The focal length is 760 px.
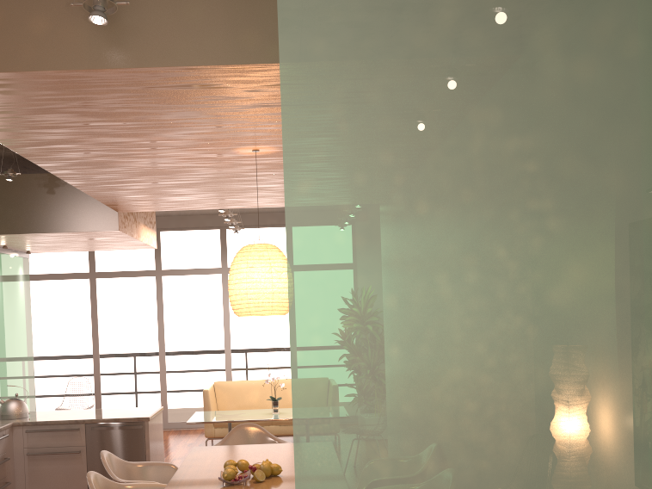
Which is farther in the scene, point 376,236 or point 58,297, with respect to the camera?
point 58,297

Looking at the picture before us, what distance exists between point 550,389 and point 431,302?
405mm

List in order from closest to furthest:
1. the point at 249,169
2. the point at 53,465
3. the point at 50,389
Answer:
the point at 249,169 → the point at 53,465 → the point at 50,389

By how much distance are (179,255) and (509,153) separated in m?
9.99

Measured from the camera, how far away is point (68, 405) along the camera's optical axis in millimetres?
11422

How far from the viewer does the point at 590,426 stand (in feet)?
6.80

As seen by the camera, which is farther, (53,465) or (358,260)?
(53,465)

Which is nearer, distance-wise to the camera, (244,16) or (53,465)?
(244,16)

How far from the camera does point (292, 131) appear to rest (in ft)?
6.89

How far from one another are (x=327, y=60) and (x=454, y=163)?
44cm

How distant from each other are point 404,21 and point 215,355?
9932 millimetres

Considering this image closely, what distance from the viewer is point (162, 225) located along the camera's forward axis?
1170 centimetres

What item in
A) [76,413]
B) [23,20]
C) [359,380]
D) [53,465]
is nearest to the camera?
[359,380]

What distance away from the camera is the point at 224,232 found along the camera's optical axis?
38.6 ft

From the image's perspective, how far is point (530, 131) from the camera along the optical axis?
2136 millimetres

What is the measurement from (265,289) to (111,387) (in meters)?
7.78

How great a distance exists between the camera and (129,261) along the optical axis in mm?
11671

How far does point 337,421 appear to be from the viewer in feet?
6.69

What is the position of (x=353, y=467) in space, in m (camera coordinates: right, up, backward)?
(0.07, -0.61, -2.03)

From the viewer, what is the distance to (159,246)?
38.4 feet

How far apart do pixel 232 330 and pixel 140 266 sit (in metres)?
1.73

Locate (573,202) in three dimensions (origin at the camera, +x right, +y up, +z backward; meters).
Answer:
(0.67, 0.11, -2.12)

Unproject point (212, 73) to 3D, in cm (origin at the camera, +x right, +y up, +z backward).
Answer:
(-48, 71, -328)
